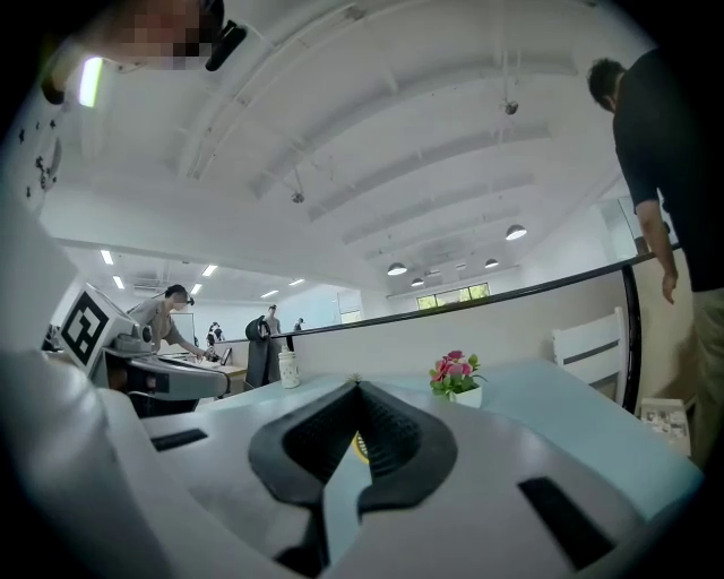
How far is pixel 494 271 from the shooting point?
4.653 metres

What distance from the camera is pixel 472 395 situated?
28.8 centimetres

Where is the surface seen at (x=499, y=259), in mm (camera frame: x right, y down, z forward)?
(4516, -1132, 4655)

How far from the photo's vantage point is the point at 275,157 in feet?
6.776

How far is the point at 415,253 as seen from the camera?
587.7cm

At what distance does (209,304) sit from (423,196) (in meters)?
6.484

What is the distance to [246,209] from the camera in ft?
7.946

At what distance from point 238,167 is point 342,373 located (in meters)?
3.227

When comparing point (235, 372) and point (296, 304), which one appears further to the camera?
point (296, 304)

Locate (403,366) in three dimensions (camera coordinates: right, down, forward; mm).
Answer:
(173, 311, 677)

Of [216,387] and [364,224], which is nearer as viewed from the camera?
[216,387]

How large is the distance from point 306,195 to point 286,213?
0.573 metres

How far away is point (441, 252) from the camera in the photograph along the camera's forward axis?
5533 millimetres

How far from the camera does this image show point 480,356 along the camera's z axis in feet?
1.760

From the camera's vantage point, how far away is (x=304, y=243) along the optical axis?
3528 millimetres

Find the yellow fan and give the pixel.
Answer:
[360, 447]

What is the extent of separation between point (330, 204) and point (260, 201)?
4.850 ft

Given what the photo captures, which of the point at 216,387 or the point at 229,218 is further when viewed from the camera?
the point at 229,218
